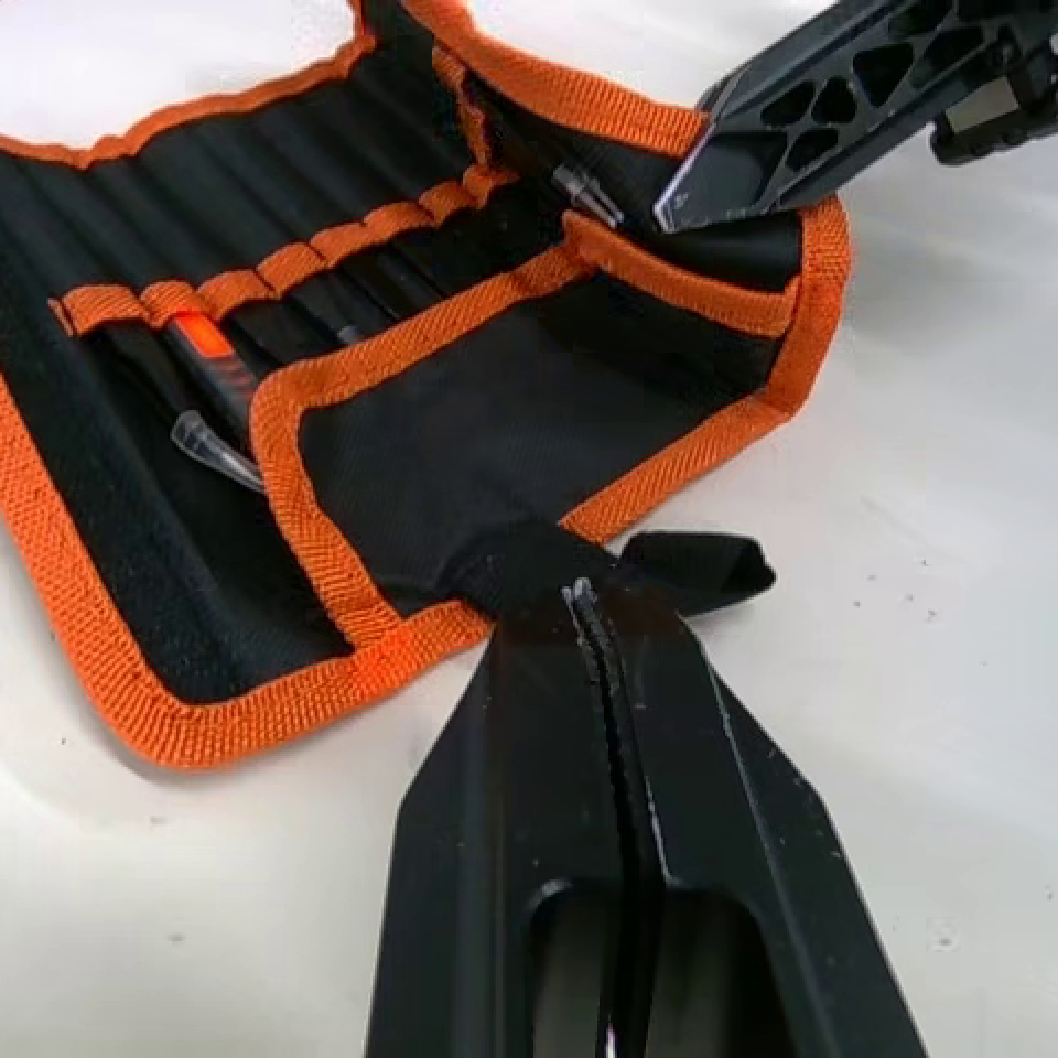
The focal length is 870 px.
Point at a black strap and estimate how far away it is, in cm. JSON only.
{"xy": [702, 571], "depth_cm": 14.7}
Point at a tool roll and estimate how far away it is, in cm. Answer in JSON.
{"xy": [305, 358], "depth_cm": 17.2}
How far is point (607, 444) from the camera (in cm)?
17.1
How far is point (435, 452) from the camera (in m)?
0.164
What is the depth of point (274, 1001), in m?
0.116
